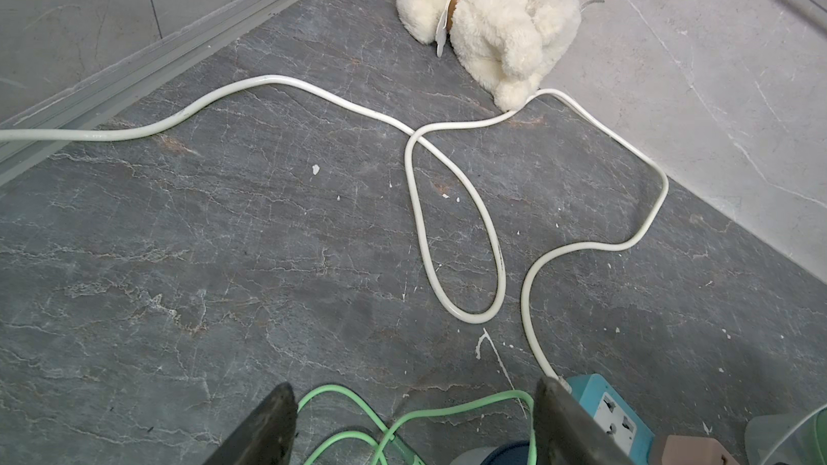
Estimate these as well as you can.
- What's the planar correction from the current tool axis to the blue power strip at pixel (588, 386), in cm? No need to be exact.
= right: 14, then down: 15
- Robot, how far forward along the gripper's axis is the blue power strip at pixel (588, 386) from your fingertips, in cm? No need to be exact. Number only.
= 12
